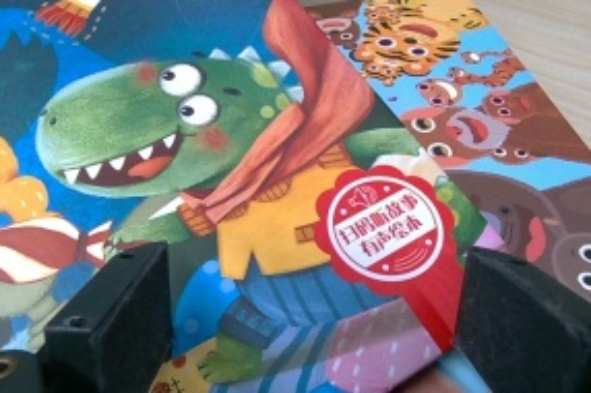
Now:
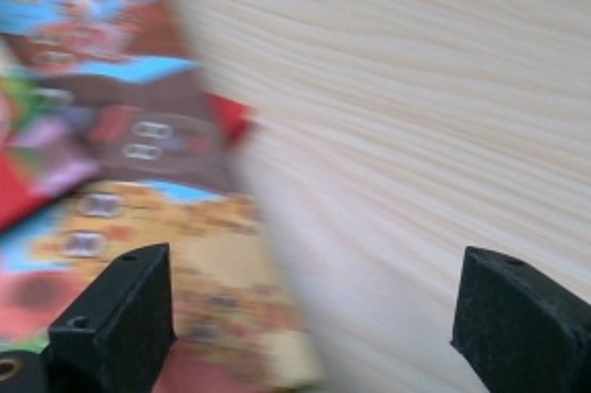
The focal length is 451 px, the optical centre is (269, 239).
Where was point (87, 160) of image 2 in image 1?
hidden
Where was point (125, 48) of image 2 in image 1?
[511, 145]
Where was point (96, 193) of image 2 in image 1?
hidden
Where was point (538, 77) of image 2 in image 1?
out of view
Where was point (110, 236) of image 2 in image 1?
hidden
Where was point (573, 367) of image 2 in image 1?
on the gripper
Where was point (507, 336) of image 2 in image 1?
on the gripper
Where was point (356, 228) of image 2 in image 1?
out of view
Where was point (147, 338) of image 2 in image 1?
on the gripper
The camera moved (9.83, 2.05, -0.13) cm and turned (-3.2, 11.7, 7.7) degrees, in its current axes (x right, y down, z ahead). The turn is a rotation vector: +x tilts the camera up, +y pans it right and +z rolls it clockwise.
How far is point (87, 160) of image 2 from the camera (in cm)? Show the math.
Match in image 1: hidden, so can't triangulate
Estimated depth ~ 13.5 cm
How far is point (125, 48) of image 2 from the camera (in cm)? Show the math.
Match in image 1: (511, 145)
Lens distortion: small
Without the rotation = (511, 145) rotated by (3.2, -11.7, -7.7) degrees = (391, 103)
Parallax in x = 391 - 125 = 266 px
Pixels from centre = 391 - 269 = 122 px
Depth = (focal length * move right - pixels from centre * move ahead) / parallax = (451 * 9.83 - 122 * (-0.13)) / 266 = (4433.33 - (-15.86)) / 266 = 4449.19 / 266 = 16.7 cm
